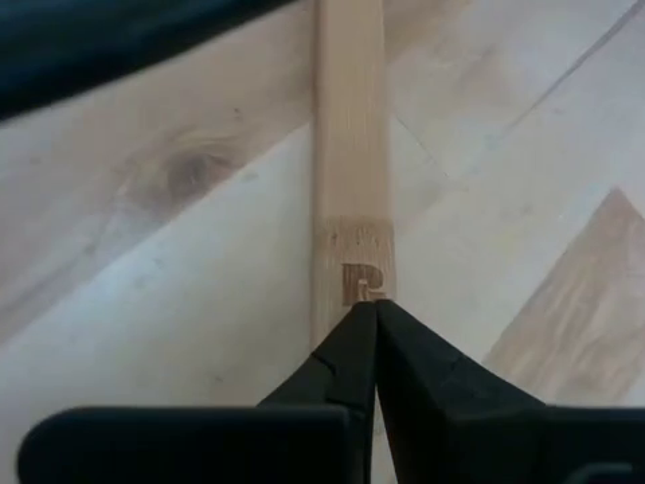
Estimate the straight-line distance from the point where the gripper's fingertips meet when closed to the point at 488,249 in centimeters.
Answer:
3.5

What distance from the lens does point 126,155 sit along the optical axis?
9.5 centimetres

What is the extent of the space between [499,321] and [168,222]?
82mm

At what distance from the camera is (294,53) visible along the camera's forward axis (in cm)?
11.0

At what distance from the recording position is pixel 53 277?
87 millimetres

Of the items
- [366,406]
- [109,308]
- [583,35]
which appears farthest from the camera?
[583,35]

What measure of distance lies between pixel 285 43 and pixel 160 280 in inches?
2.57

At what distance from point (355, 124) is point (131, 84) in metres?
0.05

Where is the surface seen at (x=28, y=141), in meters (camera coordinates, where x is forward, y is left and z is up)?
(0.092, 0.061, 0.021)

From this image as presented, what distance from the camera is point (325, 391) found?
6.3 centimetres

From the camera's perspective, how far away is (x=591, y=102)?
0.13 m

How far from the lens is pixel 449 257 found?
4.27 inches

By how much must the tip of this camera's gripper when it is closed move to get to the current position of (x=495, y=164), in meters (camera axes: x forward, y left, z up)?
(0.008, -0.034, 0.041)

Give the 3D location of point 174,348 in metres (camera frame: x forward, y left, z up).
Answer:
(0.089, 0.030, -0.022)

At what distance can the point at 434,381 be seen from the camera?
6.5 centimetres

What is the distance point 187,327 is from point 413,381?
4.8cm

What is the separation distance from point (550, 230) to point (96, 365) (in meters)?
0.11

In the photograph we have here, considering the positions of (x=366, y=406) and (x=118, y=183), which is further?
(x=118, y=183)

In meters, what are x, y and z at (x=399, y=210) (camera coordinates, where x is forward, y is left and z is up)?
(0.108, -0.019, 0.008)

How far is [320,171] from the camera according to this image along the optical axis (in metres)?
0.10

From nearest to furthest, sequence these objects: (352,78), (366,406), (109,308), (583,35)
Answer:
1. (366,406)
2. (109,308)
3. (352,78)
4. (583,35)

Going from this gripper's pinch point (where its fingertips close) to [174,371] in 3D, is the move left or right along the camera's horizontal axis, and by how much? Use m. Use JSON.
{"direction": "left", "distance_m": 0.043}

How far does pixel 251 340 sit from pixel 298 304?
1.3 cm

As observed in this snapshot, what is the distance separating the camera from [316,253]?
10.0 centimetres

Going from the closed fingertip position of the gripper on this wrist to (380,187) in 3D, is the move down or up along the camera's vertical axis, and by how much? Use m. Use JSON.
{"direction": "up", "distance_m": 0.034}

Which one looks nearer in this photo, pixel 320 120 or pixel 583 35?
pixel 320 120
